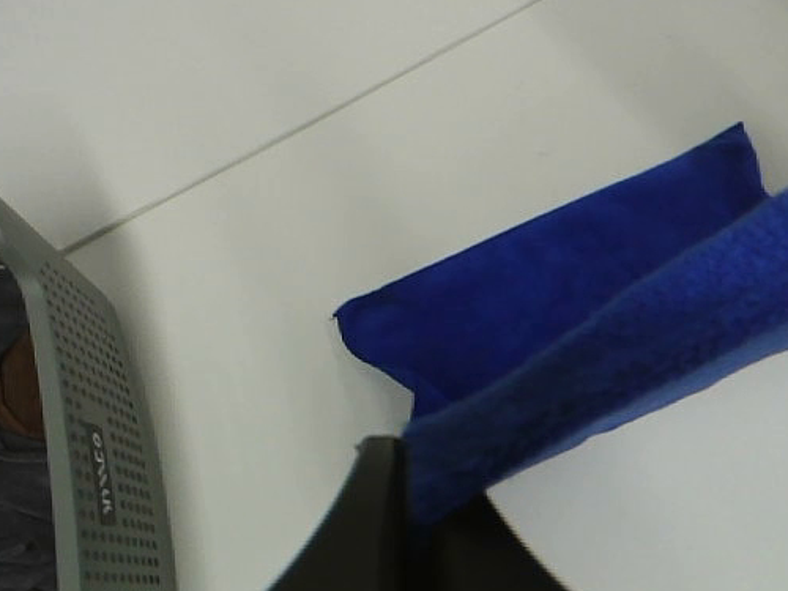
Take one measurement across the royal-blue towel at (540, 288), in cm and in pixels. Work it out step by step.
True size: about 30.4 cm
Edge pixels: (374, 364), (761, 188)
Size in the image = sqrt((761 - 374)^2 + (364 - 188)^2) = 425 px
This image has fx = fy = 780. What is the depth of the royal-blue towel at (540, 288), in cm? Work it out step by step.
Distance = focal length * true size / size in the image = 780 * 30.4 / 425 = 55.8 cm
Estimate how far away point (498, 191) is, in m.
0.59
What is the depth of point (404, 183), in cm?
60.4
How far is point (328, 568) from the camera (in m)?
0.08
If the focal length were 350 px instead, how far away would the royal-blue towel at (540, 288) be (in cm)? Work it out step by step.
Distance = focal length * true size / size in the image = 350 * 30.4 / 425 = 25.0 cm
